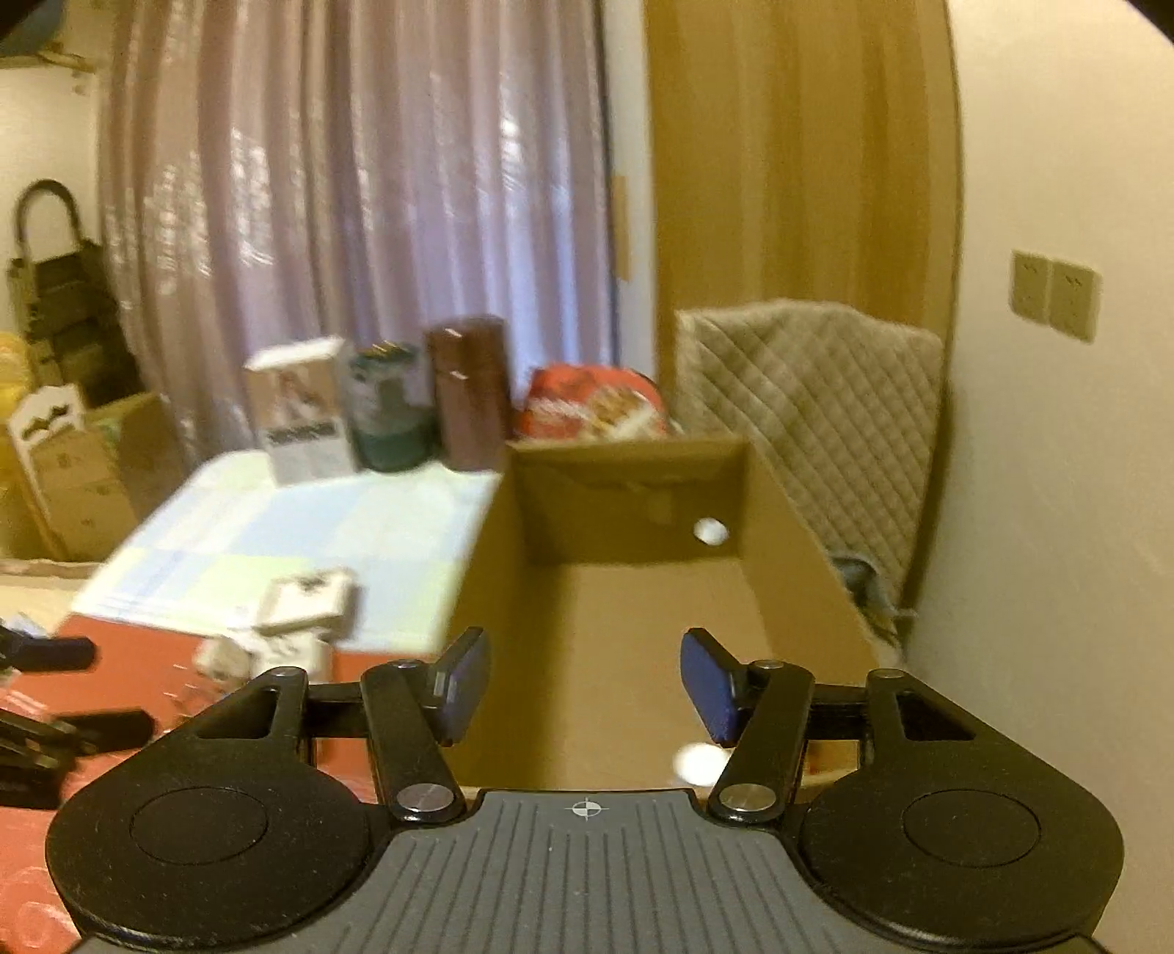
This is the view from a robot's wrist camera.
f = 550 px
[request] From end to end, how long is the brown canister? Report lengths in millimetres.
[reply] Estimated 199 millimetres.
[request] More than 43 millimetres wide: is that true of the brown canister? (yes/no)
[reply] Yes
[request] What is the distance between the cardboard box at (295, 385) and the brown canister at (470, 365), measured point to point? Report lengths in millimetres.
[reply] Roughly 244 millimetres.
